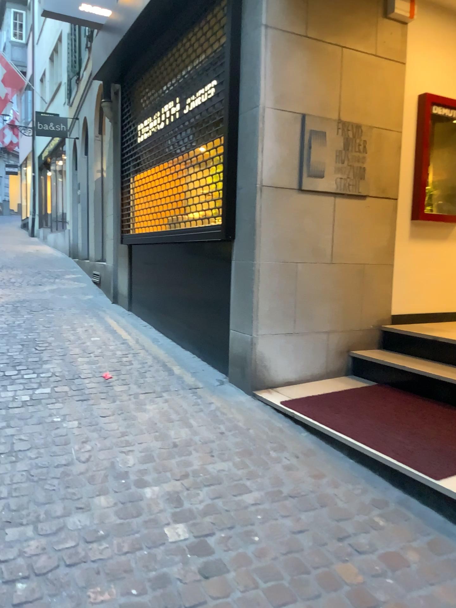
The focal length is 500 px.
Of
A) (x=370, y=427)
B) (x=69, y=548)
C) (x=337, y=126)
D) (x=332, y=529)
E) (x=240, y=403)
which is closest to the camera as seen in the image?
(x=69, y=548)

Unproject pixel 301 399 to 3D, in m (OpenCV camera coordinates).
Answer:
(0.48, 0.65, 3.22)

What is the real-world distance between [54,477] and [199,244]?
2.29 metres

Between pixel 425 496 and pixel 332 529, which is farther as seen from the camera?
pixel 425 496

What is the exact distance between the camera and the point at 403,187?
403 cm

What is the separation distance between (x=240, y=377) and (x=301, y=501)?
145 cm

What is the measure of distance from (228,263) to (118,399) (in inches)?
48.8

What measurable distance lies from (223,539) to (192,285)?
2577 mm

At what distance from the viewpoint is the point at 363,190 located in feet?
12.3

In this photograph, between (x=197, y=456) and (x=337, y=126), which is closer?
(x=197, y=456)

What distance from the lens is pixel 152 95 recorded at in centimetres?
493

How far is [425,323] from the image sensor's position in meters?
3.83

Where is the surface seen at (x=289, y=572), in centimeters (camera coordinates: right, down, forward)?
(21, 94, 173)

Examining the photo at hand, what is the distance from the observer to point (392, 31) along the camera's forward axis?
12.3 ft

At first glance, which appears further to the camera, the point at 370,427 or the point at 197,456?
the point at 370,427

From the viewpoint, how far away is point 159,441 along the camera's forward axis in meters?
2.67

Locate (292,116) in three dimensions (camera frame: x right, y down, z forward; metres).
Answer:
(0.44, -1.22, 3.40)

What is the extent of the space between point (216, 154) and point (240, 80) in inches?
21.0

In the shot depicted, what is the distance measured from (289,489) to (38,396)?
1.80 meters

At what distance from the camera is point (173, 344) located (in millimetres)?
4656

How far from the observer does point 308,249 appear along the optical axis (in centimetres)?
358

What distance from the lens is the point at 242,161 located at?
3.48 metres

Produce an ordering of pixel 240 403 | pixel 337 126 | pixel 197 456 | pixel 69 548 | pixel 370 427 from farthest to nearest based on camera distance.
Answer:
pixel 337 126 → pixel 240 403 → pixel 370 427 → pixel 197 456 → pixel 69 548
